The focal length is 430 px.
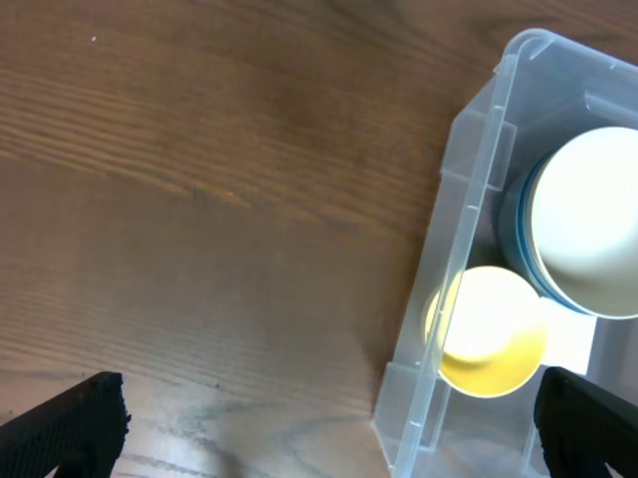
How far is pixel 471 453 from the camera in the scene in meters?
0.449

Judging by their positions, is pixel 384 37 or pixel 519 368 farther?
pixel 384 37

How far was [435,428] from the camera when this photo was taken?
0.442 metres

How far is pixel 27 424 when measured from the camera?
68 millimetres

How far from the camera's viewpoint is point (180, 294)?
41.3cm

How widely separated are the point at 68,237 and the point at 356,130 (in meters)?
0.299

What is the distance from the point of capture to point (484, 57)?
48.4 cm

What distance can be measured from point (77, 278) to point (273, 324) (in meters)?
0.187

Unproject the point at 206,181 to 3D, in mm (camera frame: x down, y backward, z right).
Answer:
(-57, -423, -110)

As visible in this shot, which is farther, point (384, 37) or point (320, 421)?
point (384, 37)

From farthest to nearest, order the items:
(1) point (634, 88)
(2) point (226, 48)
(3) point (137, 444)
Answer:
1. (2) point (226, 48)
2. (3) point (137, 444)
3. (1) point (634, 88)

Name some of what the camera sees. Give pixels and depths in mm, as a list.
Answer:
- container (467, 199): 322 mm
- yellow bowl (493, 348): 430 mm

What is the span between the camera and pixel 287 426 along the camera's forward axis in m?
0.422

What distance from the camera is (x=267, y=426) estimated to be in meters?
0.419

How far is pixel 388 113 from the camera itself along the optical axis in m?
0.460

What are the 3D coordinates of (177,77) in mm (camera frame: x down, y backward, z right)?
(-159, -425, -140)

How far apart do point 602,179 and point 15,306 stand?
559 millimetres

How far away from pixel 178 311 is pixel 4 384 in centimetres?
16.3
